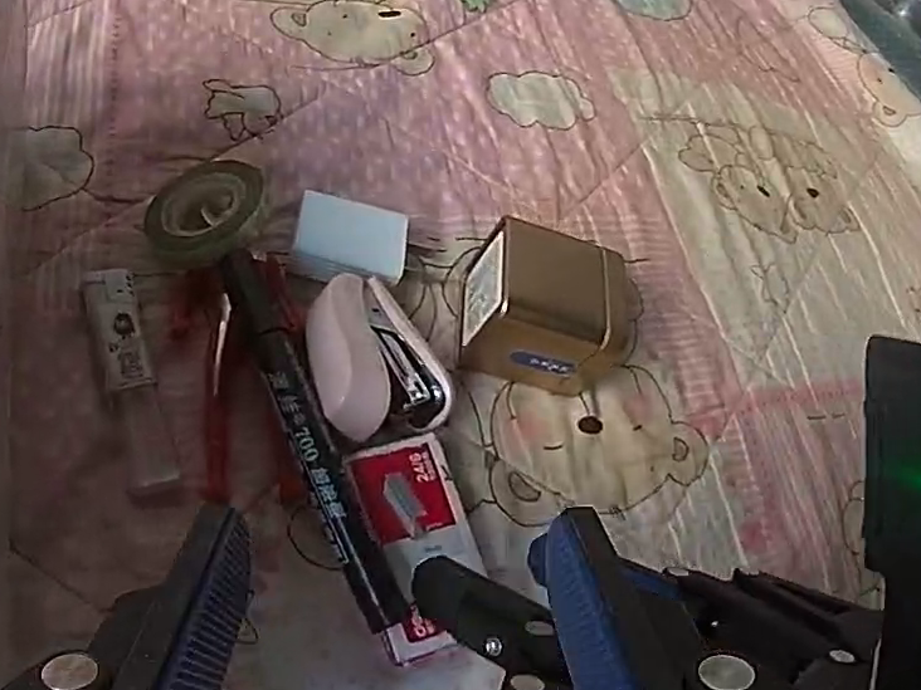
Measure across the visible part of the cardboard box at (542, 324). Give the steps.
Actual span ≈ 5.8 cm
Edges: (526, 382), (568, 236)
Span in pixels = √((568 − 526)² + (382 − 236)²) = 152 px
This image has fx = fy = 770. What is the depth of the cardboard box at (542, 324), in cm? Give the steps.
Distance from the camera = focal length × actual span / span in pixels = 770 × 5.8 / 152 = 29.4 cm
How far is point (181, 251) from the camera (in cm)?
27.0
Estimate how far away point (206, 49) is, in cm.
34.3
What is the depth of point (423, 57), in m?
0.385
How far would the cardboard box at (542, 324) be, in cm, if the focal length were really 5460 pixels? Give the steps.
Distance from the camera = focal length × actual span / span in pixels = 5460 × 5.8 / 152 = 208.3 cm
